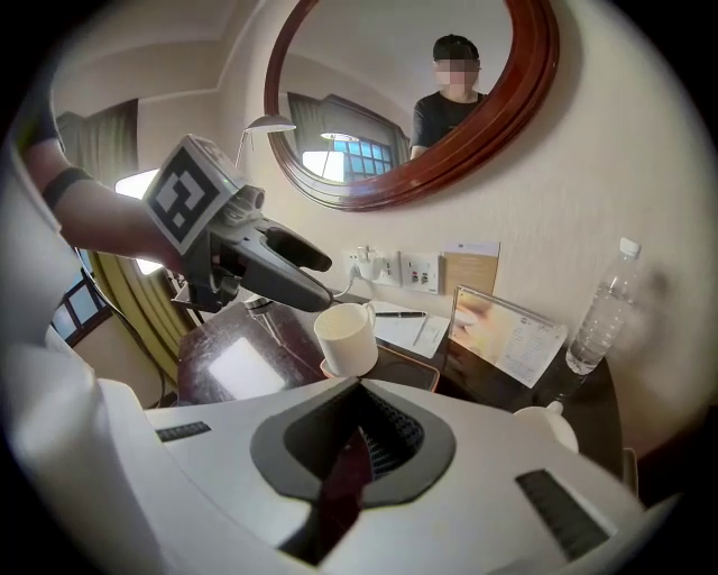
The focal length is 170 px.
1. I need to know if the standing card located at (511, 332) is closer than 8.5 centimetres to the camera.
no
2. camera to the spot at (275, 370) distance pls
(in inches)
12.1 inches
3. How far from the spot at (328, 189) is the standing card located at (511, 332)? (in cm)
47.4 centimetres
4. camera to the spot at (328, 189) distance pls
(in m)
0.385 metres
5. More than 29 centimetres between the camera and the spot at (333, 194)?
yes
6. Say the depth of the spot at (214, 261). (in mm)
108 millimetres
